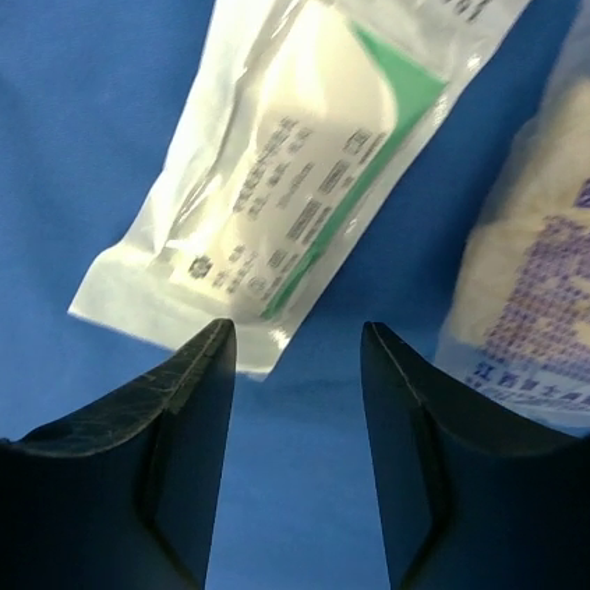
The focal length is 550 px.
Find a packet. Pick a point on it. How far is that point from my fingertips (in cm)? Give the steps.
Where the fingertips would meet: at (287, 322), depth: about 14.9 cm
Packet: at (352, 31), depth: about 11.7 cm
Ahead = object depth - fingertip depth = 11.7 - 14.9 = -3.2 cm
Right of the fingertips: about 1.4 cm
Down from the fingertips: about -6.6 cm
Total distance = sqrt(ahead^2 + right^2 + down^2) = sqrt((-3.2)^2 + 1.4^2 + (-6.6)^2) = 7.5 cm
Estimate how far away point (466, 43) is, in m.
0.118
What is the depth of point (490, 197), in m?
0.137
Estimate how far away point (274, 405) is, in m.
0.174
